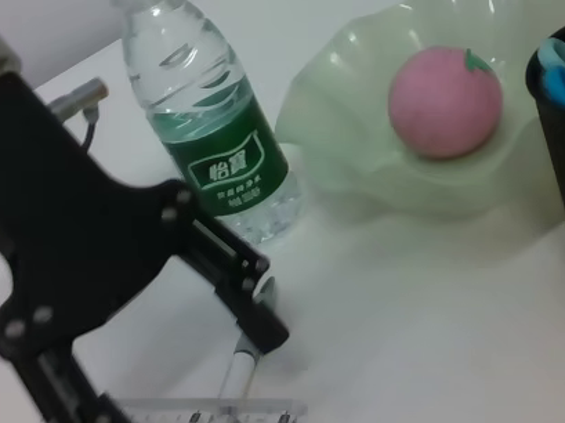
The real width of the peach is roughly six centimetres.
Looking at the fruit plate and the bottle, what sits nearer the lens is the bottle.
